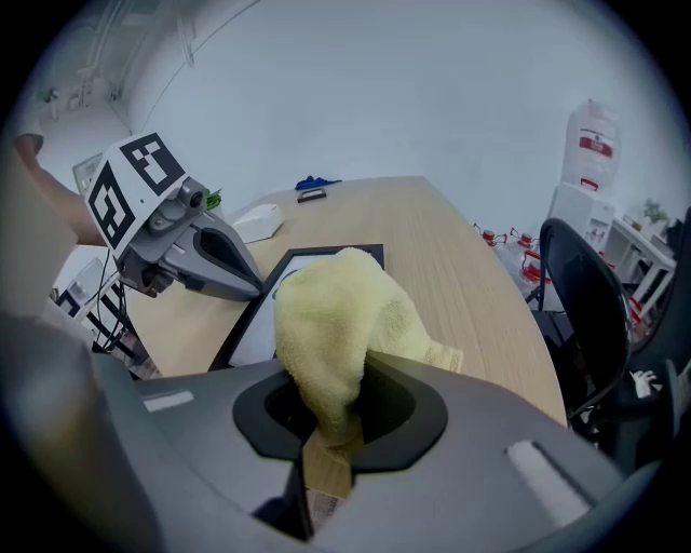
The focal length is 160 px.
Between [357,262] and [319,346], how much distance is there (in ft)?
0.17

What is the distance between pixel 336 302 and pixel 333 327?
12 mm

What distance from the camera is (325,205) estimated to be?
0.49 m

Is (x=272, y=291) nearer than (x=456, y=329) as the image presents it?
No

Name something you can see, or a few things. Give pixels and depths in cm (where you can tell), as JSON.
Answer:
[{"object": "water jug", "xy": [593, 142]}, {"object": "cloth", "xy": [329, 314], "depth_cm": 7.5}]

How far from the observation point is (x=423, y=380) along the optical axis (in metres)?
0.06

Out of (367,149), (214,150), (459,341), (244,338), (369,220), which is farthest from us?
(214,150)

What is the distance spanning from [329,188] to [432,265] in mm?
694

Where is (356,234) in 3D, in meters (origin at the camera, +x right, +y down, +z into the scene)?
(0.022, -0.066, 0.290)

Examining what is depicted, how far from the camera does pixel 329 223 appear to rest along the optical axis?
0.36 m

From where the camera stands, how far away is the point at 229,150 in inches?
32.57

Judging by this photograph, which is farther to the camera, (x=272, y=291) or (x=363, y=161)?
(x=363, y=161)

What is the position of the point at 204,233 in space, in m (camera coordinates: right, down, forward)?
(-0.150, -0.041, 0.142)

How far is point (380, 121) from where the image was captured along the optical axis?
0.62 meters

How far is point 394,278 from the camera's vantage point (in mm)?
186

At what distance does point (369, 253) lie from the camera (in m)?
0.22

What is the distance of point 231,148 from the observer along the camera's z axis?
817mm

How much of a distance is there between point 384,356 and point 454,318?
0.09 metres
